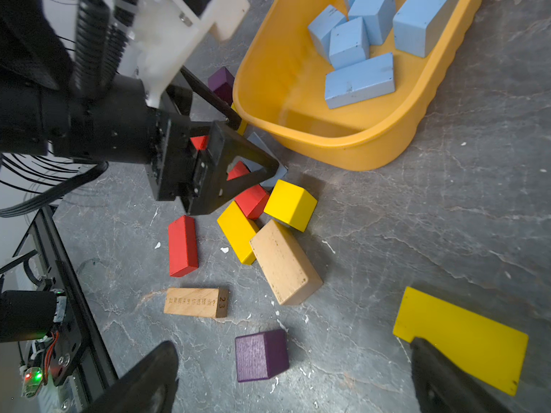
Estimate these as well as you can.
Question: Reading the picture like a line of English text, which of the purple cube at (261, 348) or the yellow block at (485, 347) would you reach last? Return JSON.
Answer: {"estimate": "the yellow block"}

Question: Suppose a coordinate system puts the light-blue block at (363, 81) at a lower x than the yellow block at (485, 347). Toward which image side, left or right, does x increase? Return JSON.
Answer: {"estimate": "right"}

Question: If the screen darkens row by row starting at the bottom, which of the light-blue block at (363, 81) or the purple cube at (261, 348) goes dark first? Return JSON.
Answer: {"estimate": "the purple cube"}

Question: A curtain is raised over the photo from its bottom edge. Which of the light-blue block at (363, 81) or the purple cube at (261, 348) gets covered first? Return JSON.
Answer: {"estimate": "the purple cube"}

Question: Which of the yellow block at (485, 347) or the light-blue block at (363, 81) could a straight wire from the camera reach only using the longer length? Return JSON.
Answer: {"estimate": "the light-blue block"}

